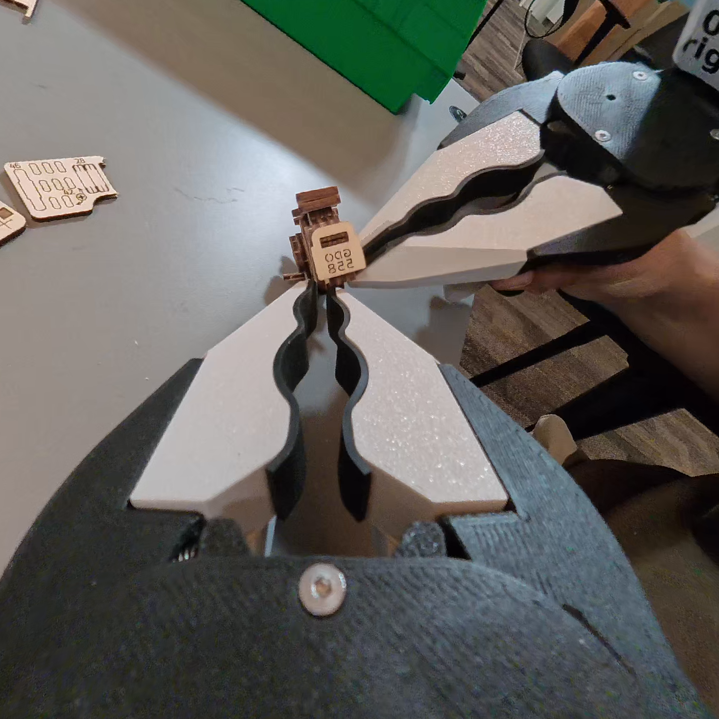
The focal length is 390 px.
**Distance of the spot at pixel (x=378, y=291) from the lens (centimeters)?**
It's about 22.9 centimeters away.

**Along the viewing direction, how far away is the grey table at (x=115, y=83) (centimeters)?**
I'd estimate 18.1 centimeters.

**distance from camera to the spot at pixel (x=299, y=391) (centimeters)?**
It's about 17.6 centimeters away.

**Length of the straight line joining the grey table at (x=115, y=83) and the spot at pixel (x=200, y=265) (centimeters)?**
Looks like 11.5 centimeters.

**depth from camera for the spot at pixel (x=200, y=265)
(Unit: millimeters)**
Depth: 172 millimeters.

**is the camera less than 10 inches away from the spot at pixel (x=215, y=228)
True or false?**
true

